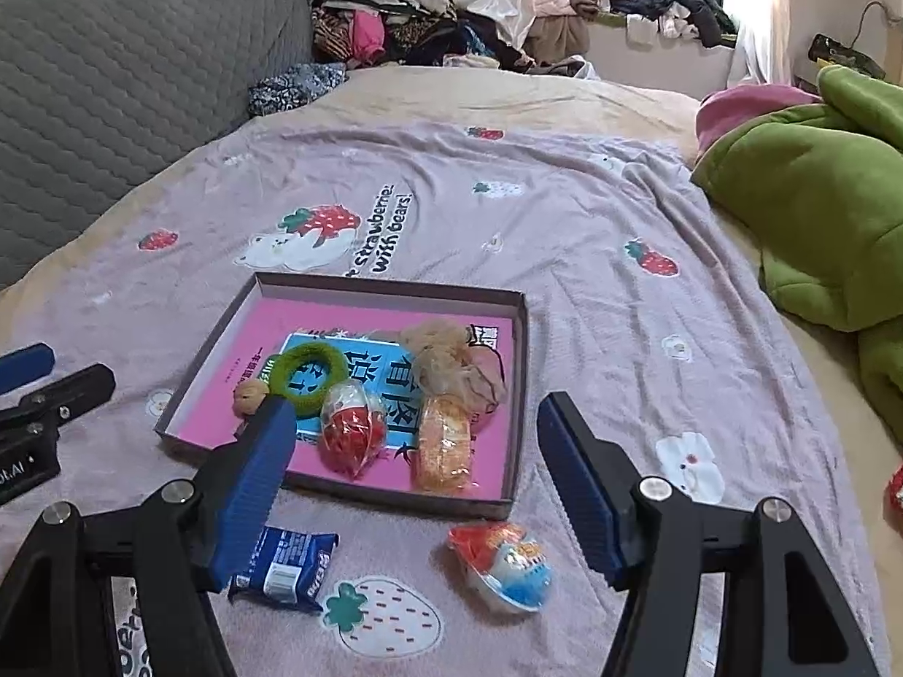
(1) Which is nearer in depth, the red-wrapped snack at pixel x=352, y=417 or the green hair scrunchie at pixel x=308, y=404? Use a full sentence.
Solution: Of the red-wrapped snack at pixel x=352, y=417 and the green hair scrunchie at pixel x=308, y=404, the one in front from the camera's view is the red-wrapped snack.
